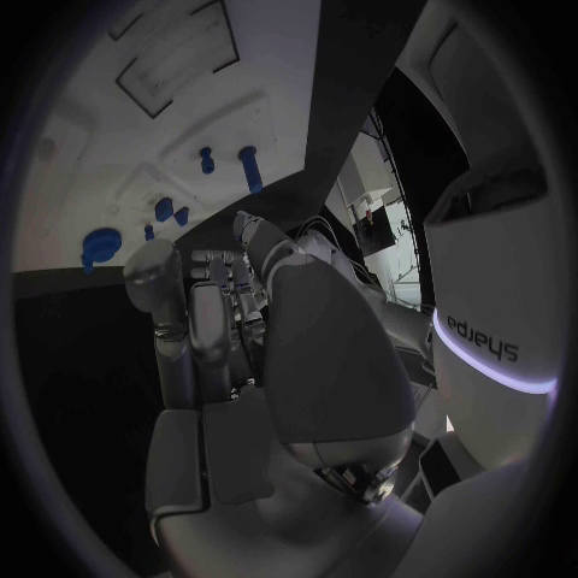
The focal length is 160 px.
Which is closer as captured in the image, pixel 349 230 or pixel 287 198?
pixel 287 198

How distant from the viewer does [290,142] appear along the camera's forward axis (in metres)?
0.18

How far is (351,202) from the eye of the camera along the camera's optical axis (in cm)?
144.0

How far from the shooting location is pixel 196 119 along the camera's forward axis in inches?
3.88

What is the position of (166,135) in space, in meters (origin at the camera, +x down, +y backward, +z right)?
(-0.107, -0.095, -0.103)

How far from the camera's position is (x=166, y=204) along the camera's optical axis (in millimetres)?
158

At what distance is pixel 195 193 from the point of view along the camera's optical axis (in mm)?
188

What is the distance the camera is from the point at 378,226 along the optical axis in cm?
148.5

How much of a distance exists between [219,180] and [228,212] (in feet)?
0.37

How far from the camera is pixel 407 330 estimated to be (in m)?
0.39

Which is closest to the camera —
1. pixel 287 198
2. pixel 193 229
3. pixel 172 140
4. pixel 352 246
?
pixel 172 140

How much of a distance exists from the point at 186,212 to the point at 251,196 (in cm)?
12.8

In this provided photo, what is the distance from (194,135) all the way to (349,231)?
1555 mm

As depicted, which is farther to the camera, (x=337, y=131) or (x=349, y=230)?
(x=349, y=230)

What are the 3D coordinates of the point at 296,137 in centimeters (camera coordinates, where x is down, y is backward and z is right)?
(-15.9, -17.9, 1.6)

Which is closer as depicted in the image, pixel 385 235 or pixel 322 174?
pixel 322 174

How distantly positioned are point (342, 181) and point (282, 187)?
4.673ft

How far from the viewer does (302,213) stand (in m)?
0.54

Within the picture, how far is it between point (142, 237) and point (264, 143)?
22.1cm

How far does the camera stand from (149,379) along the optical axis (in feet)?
1.68

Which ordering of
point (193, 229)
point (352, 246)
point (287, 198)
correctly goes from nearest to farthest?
1. point (193, 229)
2. point (287, 198)
3. point (352, 246)

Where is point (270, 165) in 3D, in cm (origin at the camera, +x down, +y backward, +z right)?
(-14.4, -21.1, -2.1)

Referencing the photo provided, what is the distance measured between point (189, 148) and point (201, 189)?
0.07 meters
